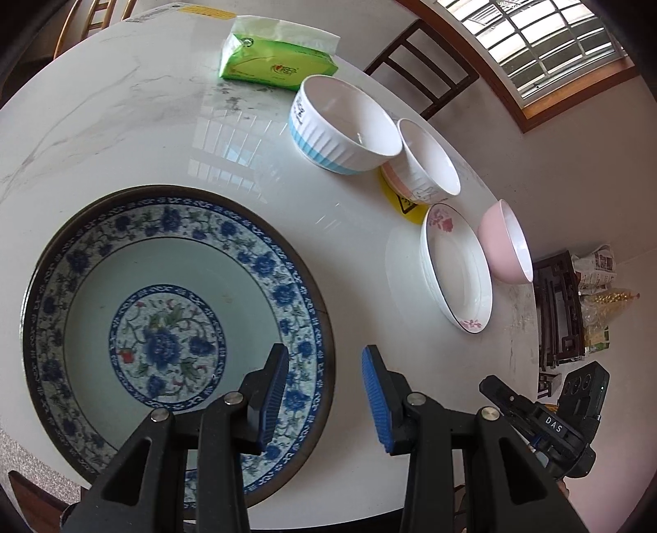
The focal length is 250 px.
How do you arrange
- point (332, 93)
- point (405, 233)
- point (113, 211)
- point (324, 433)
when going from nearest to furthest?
point (113, 211) < point (324, 433) < point (332, 93) < point (405, 233)

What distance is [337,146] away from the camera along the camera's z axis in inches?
7.20

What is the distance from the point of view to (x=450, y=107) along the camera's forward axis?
834 millimetres

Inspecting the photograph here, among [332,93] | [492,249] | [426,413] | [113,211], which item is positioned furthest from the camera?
[492,249]

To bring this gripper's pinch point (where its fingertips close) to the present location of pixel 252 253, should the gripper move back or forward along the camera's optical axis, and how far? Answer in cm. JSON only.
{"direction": "forward", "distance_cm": 2.5}

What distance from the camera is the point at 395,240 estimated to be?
0.266m

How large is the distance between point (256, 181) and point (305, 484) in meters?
0.248

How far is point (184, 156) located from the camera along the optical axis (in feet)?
0.540

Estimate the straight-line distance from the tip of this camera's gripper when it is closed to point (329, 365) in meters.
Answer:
0.029

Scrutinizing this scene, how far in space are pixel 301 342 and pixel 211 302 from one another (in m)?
0.062

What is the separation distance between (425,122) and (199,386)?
627 mm

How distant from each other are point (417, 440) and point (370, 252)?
7.77 inches

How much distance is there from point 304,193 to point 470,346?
290mm

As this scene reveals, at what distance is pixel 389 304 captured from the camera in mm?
235

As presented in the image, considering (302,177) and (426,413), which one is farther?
(302,177)

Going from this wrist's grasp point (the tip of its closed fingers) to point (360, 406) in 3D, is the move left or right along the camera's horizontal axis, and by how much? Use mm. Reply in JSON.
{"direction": "right", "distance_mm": 31}

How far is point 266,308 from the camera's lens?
157mm

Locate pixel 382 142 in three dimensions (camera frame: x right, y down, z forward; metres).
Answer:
(0.063, -0.150, 0.235)

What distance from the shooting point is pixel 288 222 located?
0.200 meters

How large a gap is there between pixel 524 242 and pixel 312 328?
0.462 metres

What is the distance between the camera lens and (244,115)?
0.675 feet

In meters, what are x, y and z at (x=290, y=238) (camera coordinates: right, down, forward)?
(-0.025, -0.035, 0.197)

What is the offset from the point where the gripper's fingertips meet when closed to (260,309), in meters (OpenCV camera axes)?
(-0.039, -0.018, 0.025)

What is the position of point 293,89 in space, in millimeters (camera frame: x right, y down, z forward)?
(-38, -245, 249)

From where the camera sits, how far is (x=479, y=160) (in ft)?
3.450

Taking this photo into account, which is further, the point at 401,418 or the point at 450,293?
the point at 450,293

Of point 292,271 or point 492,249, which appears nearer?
point 292,271
